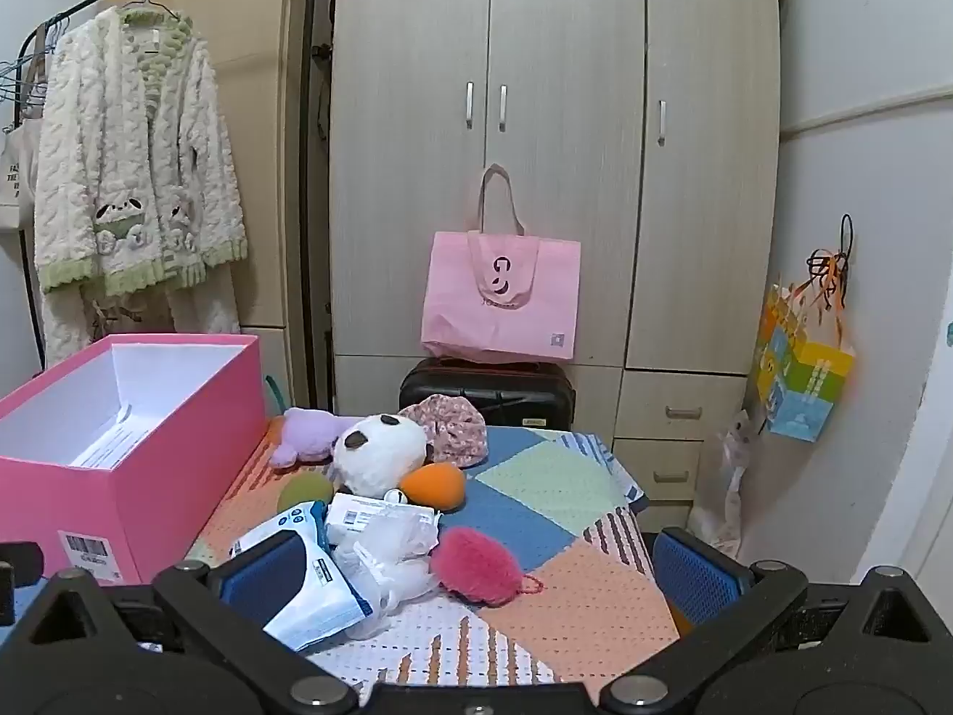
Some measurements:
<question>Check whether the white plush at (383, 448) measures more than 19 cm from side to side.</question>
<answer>No</answer>
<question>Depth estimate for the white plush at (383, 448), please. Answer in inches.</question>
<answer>About 17.2 in.</answer>
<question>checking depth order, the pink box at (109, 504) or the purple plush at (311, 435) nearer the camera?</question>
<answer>Should be the pink box.</answer>
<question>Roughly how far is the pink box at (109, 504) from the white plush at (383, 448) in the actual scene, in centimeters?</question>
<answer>About 22.2 cm, straight-line.</answer>
